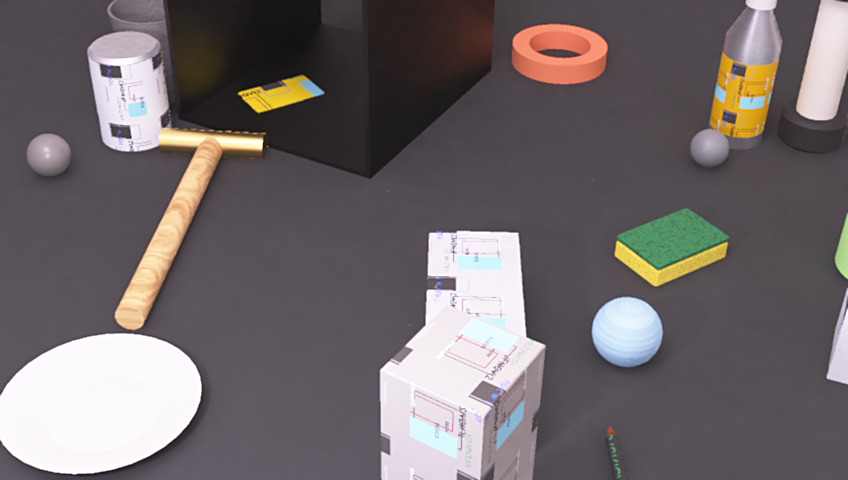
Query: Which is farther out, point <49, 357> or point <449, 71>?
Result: point <449, 71>
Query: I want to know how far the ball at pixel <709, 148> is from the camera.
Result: 45.5 in
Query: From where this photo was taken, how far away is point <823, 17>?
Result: 44.9 in
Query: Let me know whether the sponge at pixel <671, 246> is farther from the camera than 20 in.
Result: yes
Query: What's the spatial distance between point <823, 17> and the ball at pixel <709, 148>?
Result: 6.9 in
